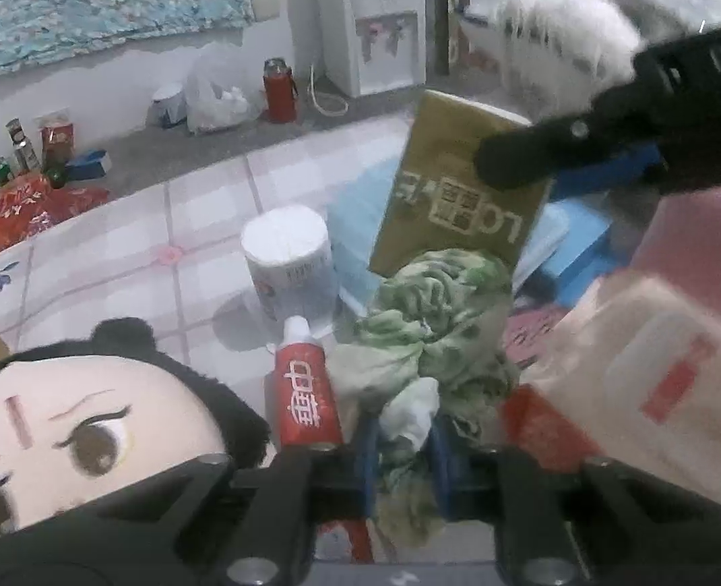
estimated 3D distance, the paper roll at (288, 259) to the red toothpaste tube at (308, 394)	7.2 cm
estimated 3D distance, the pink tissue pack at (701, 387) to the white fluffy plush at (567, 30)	28.9 cm
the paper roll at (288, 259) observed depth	26.9 cm
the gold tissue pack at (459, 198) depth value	16.6 cm
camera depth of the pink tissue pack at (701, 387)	18.3 cm
